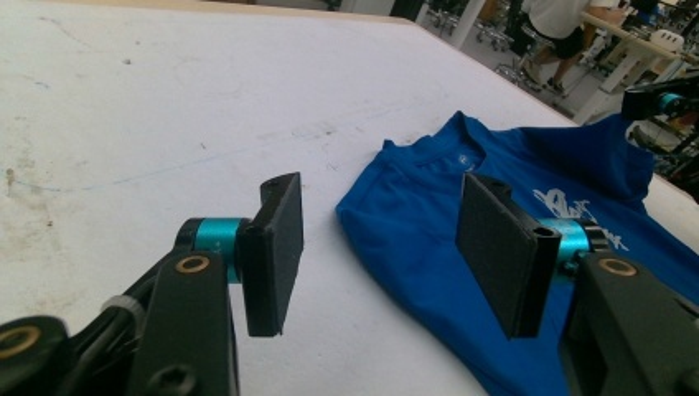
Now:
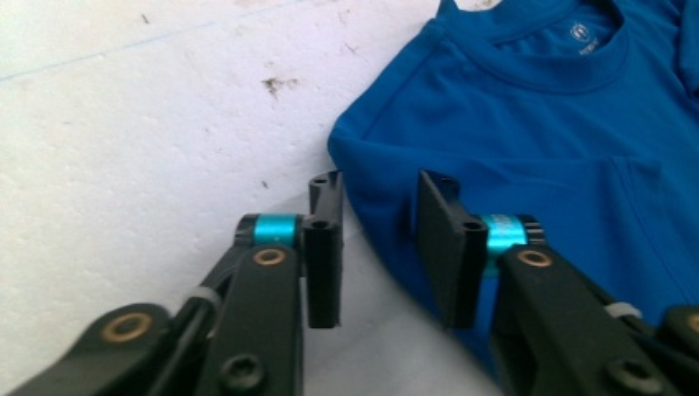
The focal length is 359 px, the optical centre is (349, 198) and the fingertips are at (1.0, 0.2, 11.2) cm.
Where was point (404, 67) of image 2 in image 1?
[369, 178]
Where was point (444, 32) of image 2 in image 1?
[389, 158]
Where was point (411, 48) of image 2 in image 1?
[371, 167]
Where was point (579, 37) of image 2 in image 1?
[464, 162]
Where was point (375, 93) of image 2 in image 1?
[354, 193]
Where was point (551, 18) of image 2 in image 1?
[446, 151]
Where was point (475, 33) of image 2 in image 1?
[405, 159]
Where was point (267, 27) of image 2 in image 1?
[280, 152]
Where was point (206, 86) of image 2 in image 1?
[250, 187]
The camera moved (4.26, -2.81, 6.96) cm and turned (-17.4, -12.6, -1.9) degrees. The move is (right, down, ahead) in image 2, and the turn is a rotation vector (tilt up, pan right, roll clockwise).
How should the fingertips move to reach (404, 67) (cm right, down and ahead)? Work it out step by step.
Same point in image 1: (369, 178)
Lens distortion: small
Corrected for the turn = (369, 178) rotated by (17.4, 12.6, 1.9) degrees = (458, 62)
Parallax in x = 458 - 404 = 54 px
Pixels from centre = 458 - 349 = 109 px
Depth = (focal length · move right - pixels from centre · move ahead) / parallax = (359 · 4.26 - 109 · 6.96) / 54 = (1529.34 - 758.64) / 54 = 770.7 / 54 = 14.3 cm
Right of the camera = (x - centre x) · depth / focal length = (404 - 349) · 14.3 / 359 = 2.2 cm
Down from the camera = (y - centre y) · depth / focal length = (67 - 198) · 14.3 / 359 = -5.2 cm
From the fingertips = (right, down, depth) - fingertips = (2.2, -5.2, 14.3) - (1.0, 0.2, 11.2) = (1.2, -5.4, 3.1) cm
Between the fingers? no
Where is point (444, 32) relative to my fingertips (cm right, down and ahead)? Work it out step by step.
Same point in image 1: (389, 158)
Lens distortion: small
Corrected for the turn = (389, 158) rotated by (17.4, 12.6, 1.9) degrees = (484, 37)
Parallax in x = 484 - 444 = 40 px
Pixels from centre = 484 - 349 = 135 px
Depth = (focal length · move right - pixels from centre · move ahead) / parallax = (359 · 4.26 - 135 · 6.96) / 40 = (1529.34 - 939.6) / 40 = 589.74 / 40 = 14.7 cm
Right of the camera = (x - centre x) · depth / focal length = (444 - 349) · 14.7 / 359 = 3.9 cm
Down from the camera = (y - centre y) · depth / focal length = (32 - 198) · 14.7 / 359 = -6.8 cm
From the fingertips = (right, down, depth) - fingertips = (3.9, -6.8, 14.7) - (1.0, 0.2, 11.2) = (2.9, -7.0, 3.5) cm
Between the fingers? no
